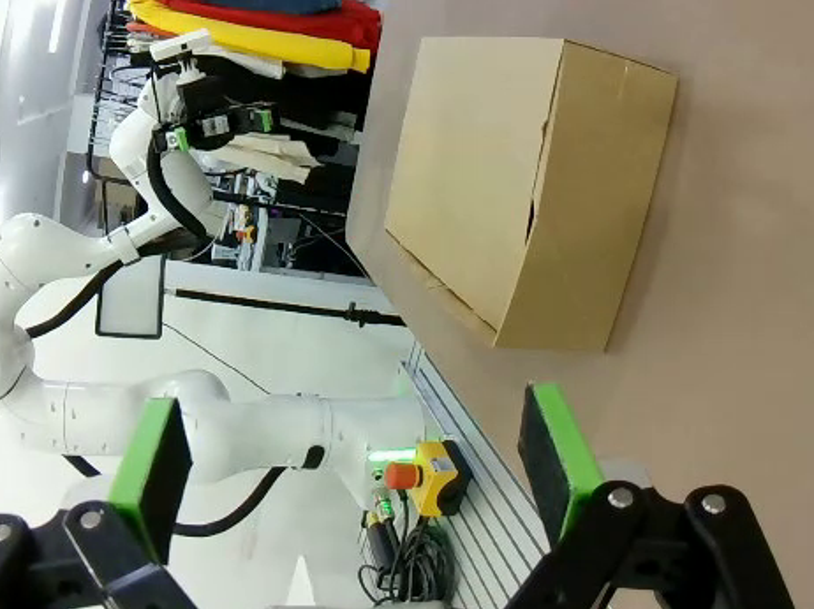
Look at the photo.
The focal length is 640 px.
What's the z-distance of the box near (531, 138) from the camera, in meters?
0.345
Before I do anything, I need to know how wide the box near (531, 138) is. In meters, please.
0.172
